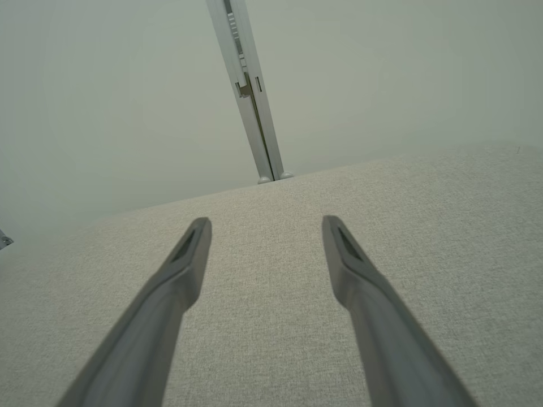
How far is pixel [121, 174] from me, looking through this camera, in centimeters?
about 81.3 cm

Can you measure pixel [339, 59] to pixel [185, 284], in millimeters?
about 686 mm

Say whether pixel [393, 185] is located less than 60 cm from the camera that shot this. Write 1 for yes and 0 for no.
1

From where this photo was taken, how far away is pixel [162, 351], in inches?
about 2.5 in

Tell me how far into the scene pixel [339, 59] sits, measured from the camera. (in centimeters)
about 64.2 cm

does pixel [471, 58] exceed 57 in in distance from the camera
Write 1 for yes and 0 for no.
0

